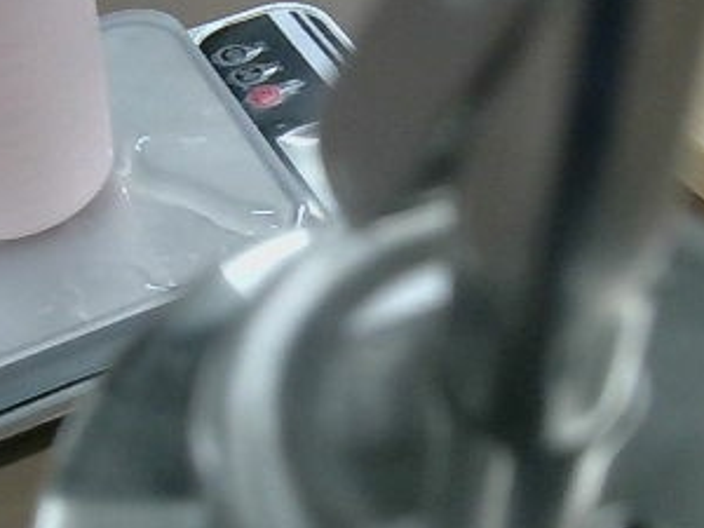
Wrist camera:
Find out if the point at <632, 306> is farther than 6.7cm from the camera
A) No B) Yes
B
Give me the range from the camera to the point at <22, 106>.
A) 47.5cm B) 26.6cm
B
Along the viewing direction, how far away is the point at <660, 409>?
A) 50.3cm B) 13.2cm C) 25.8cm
B
